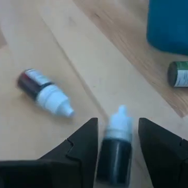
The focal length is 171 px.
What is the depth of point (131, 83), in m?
0.137
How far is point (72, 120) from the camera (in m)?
0.122
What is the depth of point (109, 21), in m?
0.180
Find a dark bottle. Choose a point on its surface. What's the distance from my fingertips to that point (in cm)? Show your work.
Where the fingertips would meet: at (118, 123), depth: about 10.9 cm
Dark bottle: at (115, 149), depth: about 9.4 cm
Forward = object depth - fingertip depth = 9.4 - 10.9 = -1.5 cm
Right of the fingertips: about -0.3 cm
Down from the fingertips: about 1.1 cm
Total distance = sqrt(forward^2 + right^2 + down^2) = sqrt((-1.5)^2 + (-0.3)^2 + 1.1^2) = 1.9 cm
